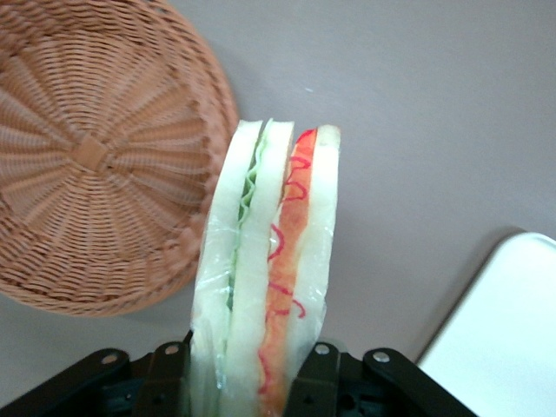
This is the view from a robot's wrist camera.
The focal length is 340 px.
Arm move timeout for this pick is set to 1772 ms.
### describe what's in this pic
A wrapped toy-like sandwich sits at the gripper's jaws, with a round woven basket to the left and a white flat object at the lower right on a grey surface.

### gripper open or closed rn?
It's partly open, with the jaws on either side of the sandwich.

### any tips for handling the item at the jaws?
Grip gently, it looks soft and squashable

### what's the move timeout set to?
1772 ms

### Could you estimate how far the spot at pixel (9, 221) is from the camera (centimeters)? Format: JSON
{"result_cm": 33.2}

